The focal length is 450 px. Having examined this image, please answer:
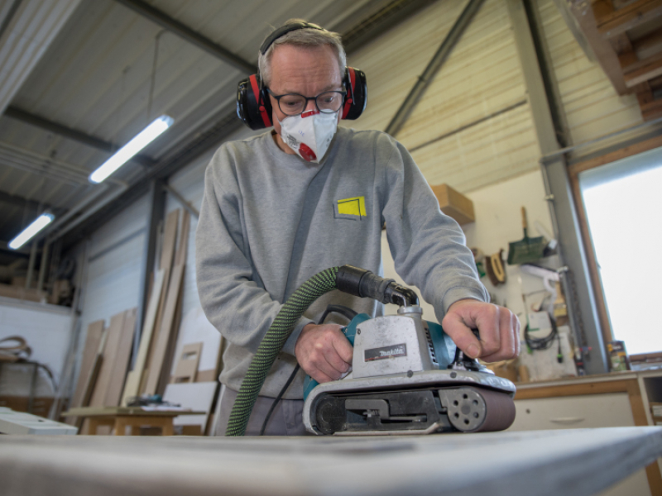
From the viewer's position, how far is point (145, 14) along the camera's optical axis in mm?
4332

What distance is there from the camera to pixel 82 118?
5.93 meters

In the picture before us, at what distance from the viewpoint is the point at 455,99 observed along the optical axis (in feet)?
12.1

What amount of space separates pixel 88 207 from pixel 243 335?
804cm

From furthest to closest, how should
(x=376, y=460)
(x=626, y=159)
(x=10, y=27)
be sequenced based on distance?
(x=10, y=27) → (x=626, y=159) → (x=376, y=460)

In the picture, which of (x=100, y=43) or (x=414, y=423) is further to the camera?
(x=100, y=43)

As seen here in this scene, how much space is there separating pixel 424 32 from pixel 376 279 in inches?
152

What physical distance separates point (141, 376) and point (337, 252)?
5192mm

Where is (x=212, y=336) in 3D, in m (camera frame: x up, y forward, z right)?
(-0.98, 4.92, -1.31)

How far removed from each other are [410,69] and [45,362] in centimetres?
729

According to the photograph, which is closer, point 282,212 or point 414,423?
point 414,423

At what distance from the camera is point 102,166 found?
15.9ft

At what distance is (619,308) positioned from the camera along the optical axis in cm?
269

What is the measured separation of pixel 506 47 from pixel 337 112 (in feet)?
9.07

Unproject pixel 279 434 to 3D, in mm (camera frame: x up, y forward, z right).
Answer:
(-417, 1000, -115)

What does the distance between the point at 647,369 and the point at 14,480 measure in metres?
2.22

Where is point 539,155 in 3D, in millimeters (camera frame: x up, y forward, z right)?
(635, 3057, 1420)

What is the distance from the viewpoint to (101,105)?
571cm

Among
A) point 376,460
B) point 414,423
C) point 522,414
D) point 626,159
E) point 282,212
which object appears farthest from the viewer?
point 626,159

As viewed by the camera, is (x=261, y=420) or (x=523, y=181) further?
(x=523, y=181)

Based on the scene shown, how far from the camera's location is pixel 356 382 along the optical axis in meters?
0.77

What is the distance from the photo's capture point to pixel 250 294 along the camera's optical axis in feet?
3.23

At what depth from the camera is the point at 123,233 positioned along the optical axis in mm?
7590
